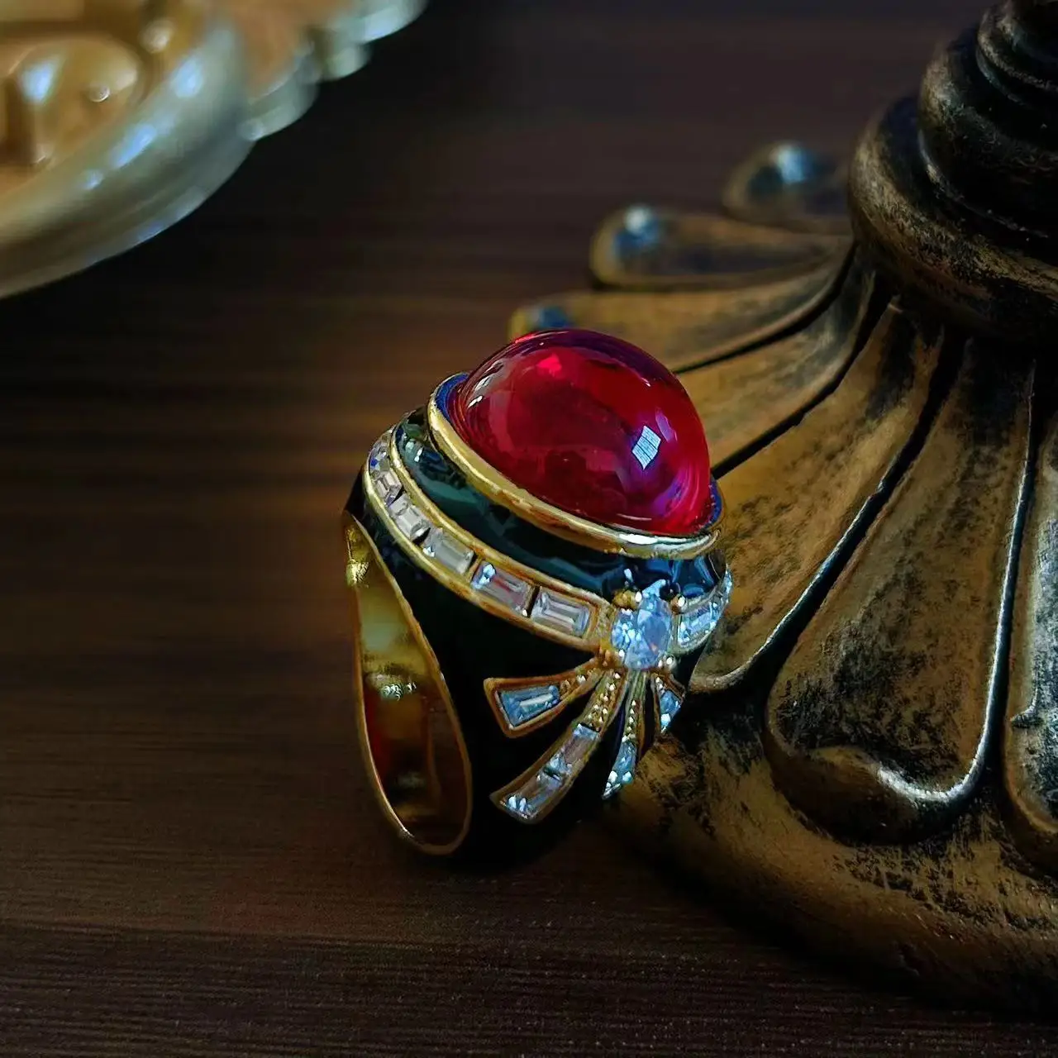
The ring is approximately 2.2 cm in width.
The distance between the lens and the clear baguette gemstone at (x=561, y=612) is 11.5 cm.
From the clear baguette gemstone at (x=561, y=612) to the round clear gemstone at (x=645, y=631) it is 0.6 cm.
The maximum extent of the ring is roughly 3.2 cm.
